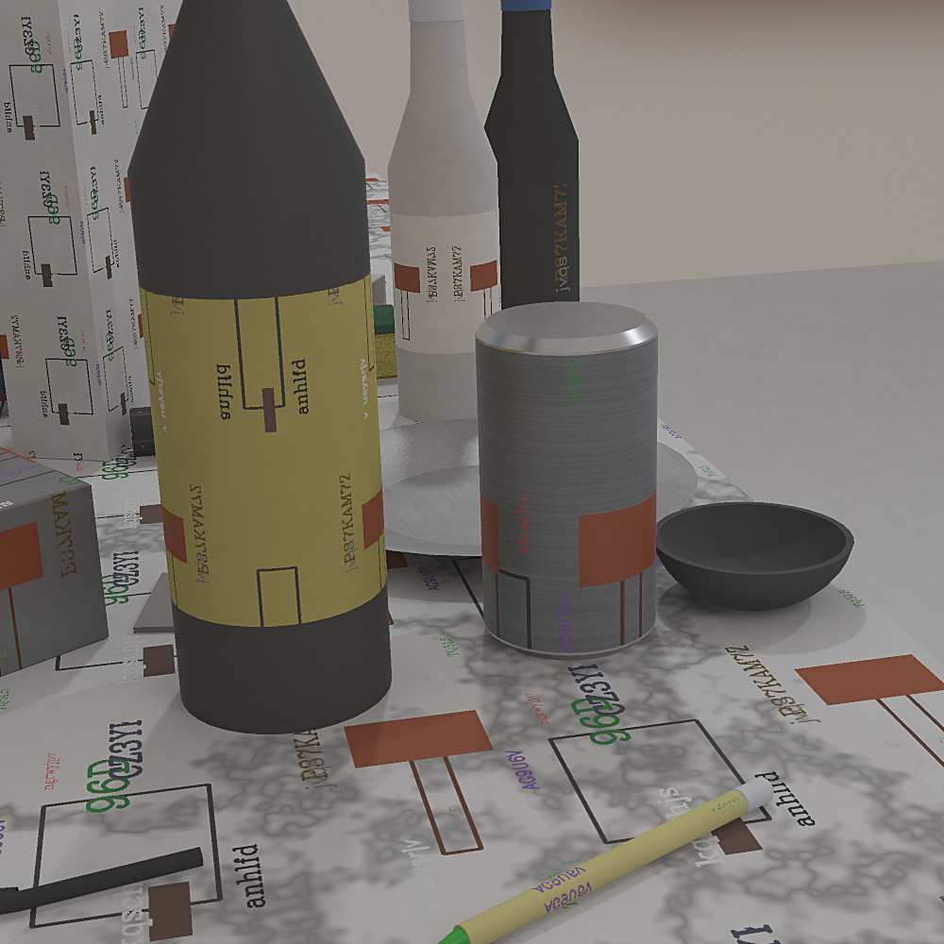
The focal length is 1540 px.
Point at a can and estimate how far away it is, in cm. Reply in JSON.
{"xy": [567, 477], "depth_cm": 54.0}
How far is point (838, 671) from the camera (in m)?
0.552
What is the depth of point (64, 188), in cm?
76.2
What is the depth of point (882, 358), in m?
4.438
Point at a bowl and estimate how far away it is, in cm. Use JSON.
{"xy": [752, 549], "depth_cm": 64.3}
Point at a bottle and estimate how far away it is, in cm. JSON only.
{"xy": [533, 164], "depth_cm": 90.3}
